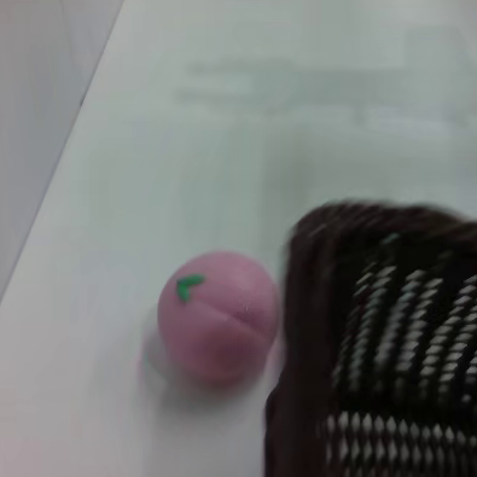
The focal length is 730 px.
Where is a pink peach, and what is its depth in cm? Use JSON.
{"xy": [219, 314], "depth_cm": 34.8}
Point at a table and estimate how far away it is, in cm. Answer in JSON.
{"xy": [321, 80], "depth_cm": 58.9}
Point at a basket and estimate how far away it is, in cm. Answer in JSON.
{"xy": [442, 344], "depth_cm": 33.9}
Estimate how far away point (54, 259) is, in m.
0.449
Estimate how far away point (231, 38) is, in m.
0.639
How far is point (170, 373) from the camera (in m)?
0.389
